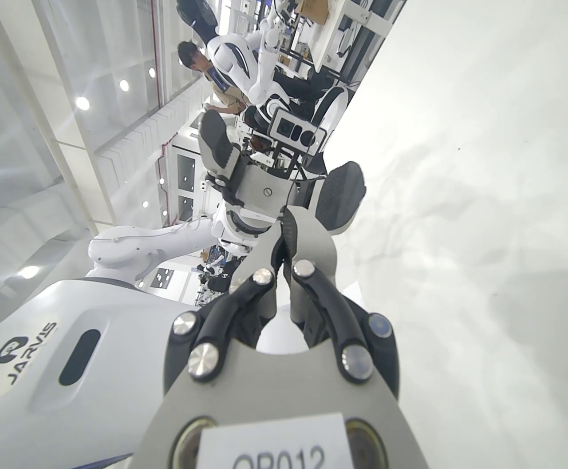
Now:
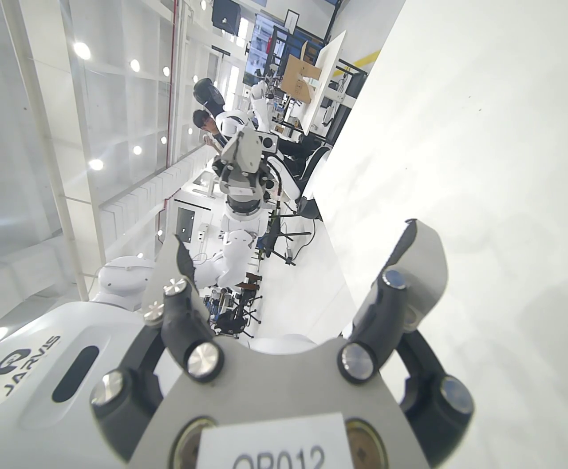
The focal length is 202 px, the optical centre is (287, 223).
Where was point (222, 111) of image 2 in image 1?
[215, 35]
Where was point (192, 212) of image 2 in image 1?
[192, 160]
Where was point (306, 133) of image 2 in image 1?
[317, 68]
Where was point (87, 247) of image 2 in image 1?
[91, 195]
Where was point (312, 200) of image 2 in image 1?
[319, 153]
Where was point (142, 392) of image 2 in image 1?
on the gripper
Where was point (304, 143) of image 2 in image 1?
[313, 80]
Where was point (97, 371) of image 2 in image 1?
[101, 355]
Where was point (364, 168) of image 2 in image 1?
[391, 138]
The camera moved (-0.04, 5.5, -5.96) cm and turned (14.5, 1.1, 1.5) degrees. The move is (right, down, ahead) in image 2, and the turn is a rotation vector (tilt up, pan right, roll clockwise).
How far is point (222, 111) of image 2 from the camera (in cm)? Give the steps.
In image 1: (215, 35)
Lens distortion: small
Without the rotation = (215, 35) rotated by (-14.5, -1.1, -1.5) degrees = (220, 114)
Parallax in y = 114 − 111 = 3 px, too small to triangulate
Depth by eye ≈ 165.7 cm
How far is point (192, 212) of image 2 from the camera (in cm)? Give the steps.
In image 1: (192, 160)
Lens distortion: small
Without the rotation = (192, 160) rotated by (-14.5, -1.1, -1.5) degrees = (191, 215)
Parallax in y = 215 − 212 = 3 px, too small to triangulate
Depth by eye ≈ 533.9 cm
